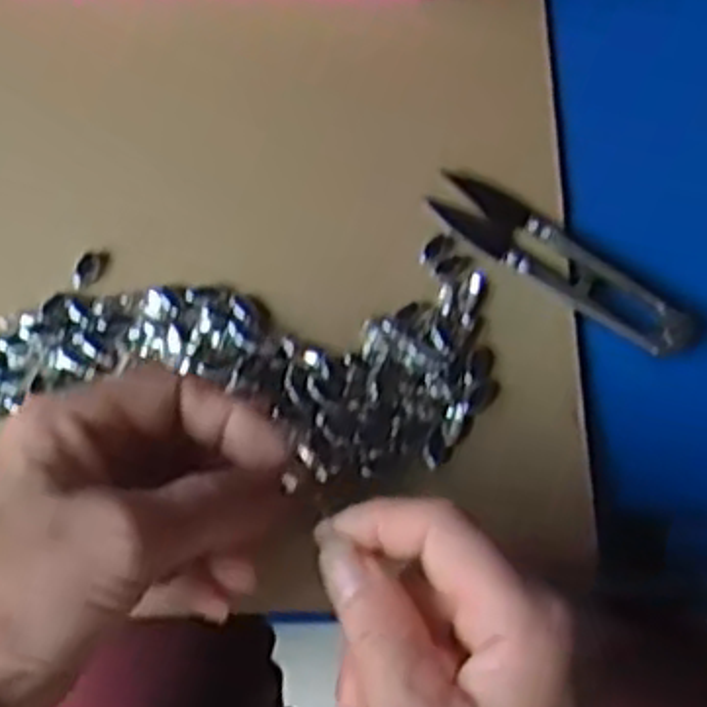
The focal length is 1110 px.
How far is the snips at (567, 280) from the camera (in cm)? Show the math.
Opposite edges: (443, 175), (696, 335)
True size ≈ 10.6 cm
Size in pixels = √((696 − 443)² + (335 − 175)²) = 299 px
Depth = focal length × true size ÷ size in pixels = 1110 × 10.6 ÷ 299 = 39.4 cm
